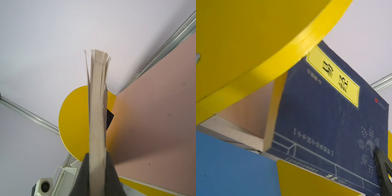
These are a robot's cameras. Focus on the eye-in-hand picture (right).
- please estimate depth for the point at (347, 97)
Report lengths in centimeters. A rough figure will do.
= 21
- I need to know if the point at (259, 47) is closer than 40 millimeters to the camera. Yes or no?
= No.
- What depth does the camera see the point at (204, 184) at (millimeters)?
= 403
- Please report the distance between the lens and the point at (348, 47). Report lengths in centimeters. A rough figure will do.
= 49
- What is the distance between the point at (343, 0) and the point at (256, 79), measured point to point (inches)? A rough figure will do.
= 2
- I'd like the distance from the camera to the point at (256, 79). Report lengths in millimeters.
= 99
